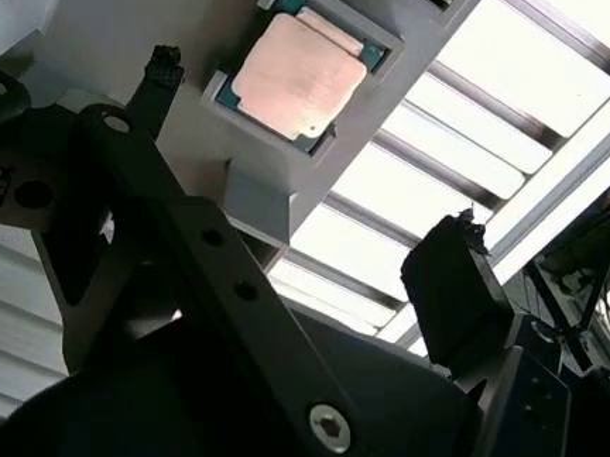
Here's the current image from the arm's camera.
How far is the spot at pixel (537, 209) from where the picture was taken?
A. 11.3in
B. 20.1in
A

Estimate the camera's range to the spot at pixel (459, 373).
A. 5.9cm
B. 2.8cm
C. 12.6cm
C

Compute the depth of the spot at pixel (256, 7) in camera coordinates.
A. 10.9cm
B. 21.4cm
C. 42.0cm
B

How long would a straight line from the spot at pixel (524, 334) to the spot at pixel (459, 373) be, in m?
0.016m

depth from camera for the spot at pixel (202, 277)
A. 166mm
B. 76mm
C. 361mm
B

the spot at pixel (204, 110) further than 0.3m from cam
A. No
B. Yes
A

